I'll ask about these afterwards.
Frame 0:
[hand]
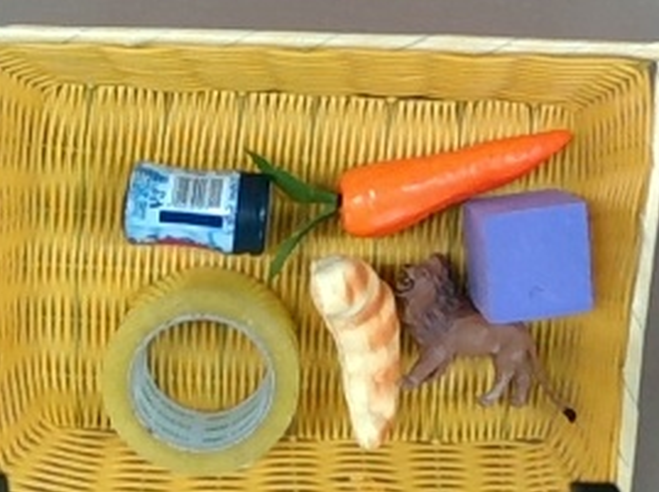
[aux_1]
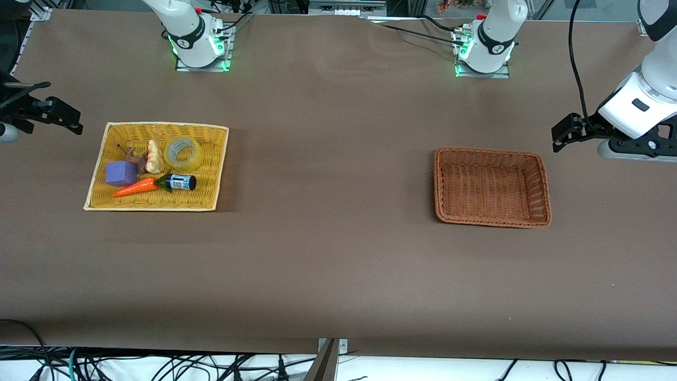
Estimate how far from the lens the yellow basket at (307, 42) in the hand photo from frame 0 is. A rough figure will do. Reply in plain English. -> Close to 18 inches.
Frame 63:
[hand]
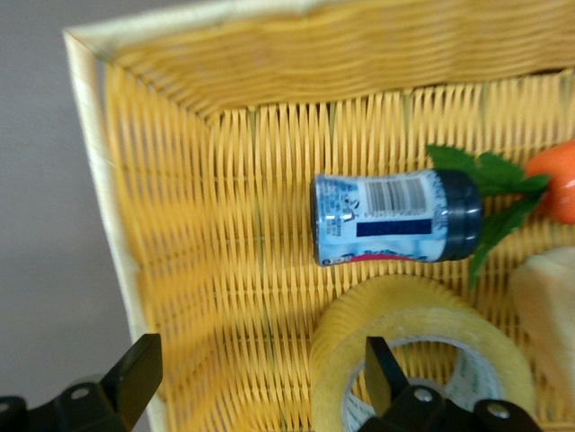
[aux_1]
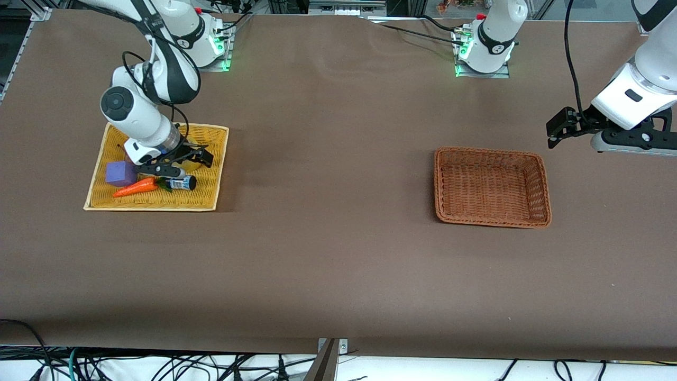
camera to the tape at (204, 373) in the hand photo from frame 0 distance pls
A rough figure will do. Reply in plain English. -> 23 inches or so.
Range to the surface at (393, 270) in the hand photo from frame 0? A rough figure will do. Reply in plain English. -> 22 inches, roughly.
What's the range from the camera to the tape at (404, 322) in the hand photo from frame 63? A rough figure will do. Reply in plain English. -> That's 6 inches.
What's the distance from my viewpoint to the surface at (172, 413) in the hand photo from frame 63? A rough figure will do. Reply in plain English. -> The depth is 7 inches.
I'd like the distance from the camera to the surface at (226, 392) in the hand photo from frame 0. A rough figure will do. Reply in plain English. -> 23 inches or so.
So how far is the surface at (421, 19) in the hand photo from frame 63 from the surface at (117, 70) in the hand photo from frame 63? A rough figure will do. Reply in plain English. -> They're about 5 inches apart.
